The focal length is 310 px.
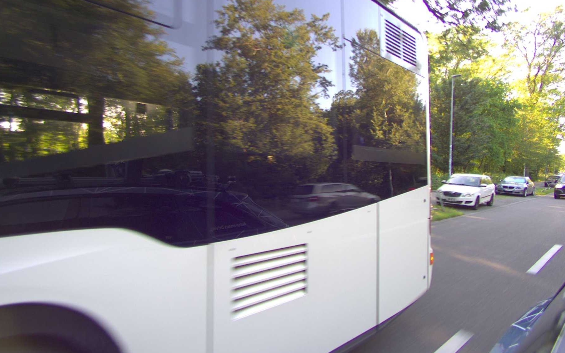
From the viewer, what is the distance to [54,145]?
2680 mm

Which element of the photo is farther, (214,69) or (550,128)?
(550,128)

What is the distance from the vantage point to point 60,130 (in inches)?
96.5

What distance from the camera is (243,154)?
4.94 feet

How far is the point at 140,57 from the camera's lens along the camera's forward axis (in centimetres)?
115

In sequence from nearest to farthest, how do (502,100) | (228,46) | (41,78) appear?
1. (228,46)
2. (41,78)
3. (502,100)

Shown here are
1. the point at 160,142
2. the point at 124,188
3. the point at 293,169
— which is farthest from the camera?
the point at 160,142

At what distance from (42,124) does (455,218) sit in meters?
11.4

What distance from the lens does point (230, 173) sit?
1459mm

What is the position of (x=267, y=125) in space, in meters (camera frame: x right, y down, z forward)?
(-0.08, -0.26, 1.63)

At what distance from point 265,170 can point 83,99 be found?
115 cm

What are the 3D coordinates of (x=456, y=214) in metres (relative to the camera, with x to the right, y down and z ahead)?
(6.35, 1.32, 11.57)

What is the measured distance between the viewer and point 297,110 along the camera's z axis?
180cm

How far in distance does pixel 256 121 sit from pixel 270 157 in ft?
0.64

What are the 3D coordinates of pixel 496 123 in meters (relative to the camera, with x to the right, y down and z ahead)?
(22.89, -5.52, 33.86)

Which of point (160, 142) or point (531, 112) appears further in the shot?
point (531, 112)

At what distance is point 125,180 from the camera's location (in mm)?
1273

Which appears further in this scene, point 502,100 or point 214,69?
point 502,100

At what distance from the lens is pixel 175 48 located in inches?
49.5

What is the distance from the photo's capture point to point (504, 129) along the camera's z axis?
125ft

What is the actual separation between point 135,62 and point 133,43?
0.09m

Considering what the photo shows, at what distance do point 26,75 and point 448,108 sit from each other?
29708mm

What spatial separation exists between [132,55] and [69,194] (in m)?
0.57
